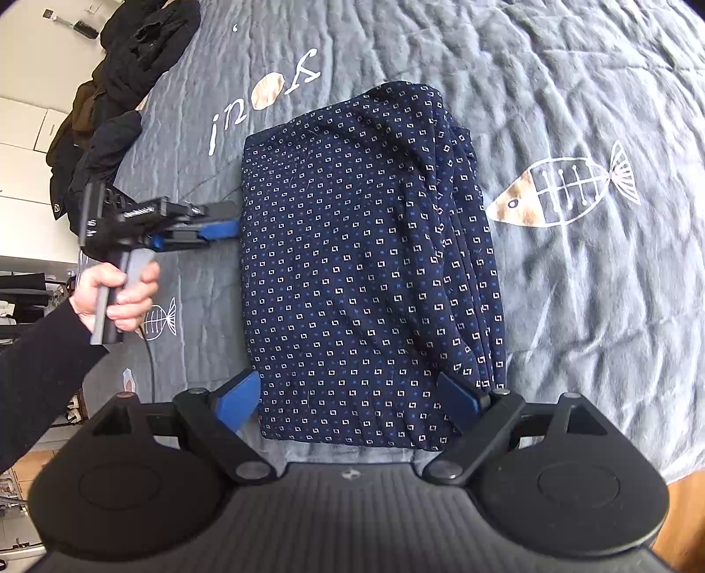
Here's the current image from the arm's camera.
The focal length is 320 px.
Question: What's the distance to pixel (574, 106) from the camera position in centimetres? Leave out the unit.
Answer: 19.2

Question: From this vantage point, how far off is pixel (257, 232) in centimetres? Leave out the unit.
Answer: 29.4

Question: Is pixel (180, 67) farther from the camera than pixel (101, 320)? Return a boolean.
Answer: True

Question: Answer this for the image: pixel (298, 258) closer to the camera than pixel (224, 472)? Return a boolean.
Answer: False

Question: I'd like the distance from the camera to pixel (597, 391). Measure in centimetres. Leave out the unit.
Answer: 18.1

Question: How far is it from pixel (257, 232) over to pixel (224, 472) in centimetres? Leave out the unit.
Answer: 26.3

